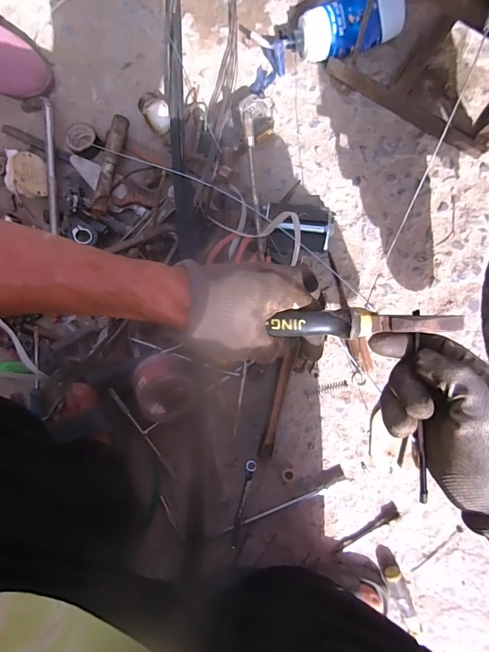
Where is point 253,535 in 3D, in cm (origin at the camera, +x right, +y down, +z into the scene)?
(1.5, 33.4, 57.0)

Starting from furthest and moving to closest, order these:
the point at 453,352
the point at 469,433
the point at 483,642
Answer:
the point at 483,642
the point at 453,352
the point at 469,433

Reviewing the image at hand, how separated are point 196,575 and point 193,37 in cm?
88.6

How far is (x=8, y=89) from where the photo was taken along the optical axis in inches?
23.41

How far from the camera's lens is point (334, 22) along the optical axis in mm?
552

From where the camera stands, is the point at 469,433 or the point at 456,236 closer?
the point at 469,433

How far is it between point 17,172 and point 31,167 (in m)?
0.03

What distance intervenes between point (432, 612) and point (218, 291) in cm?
64.7

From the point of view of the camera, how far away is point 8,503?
30.4cm

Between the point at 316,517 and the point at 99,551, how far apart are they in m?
0.33

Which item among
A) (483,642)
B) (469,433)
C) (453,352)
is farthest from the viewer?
(483,642)

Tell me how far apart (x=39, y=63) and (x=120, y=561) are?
2.524 feet

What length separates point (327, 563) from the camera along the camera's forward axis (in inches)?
22.52

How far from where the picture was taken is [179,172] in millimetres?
546

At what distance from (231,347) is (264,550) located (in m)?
0.46

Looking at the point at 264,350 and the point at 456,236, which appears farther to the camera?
the point at 456,236

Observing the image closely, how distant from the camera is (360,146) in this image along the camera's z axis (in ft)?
1.94

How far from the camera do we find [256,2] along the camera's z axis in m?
0.61

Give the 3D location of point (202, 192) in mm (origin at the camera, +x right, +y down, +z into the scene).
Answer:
(-64, -204, 548)

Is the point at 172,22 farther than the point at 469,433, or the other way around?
the point at 172,22

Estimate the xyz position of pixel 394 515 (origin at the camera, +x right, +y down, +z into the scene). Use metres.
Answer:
(0.238, 0.301, 0.568)

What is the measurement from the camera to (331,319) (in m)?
0.27

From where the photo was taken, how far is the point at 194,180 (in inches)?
21.48
